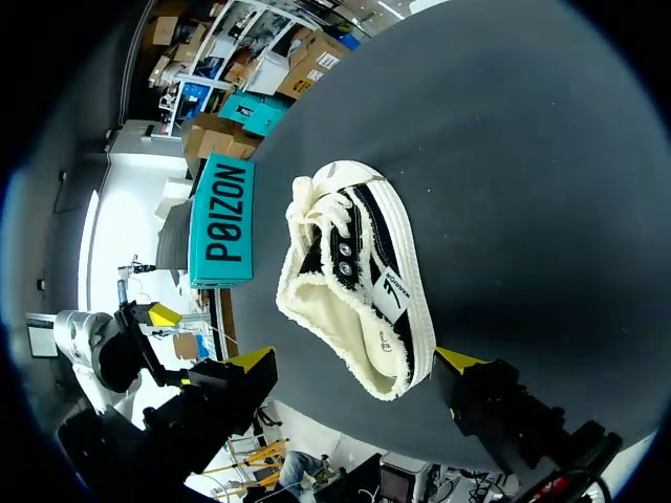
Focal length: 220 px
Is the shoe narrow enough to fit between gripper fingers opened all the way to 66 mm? no
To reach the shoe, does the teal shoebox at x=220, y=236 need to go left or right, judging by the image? right
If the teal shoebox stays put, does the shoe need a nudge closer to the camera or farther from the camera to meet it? farther
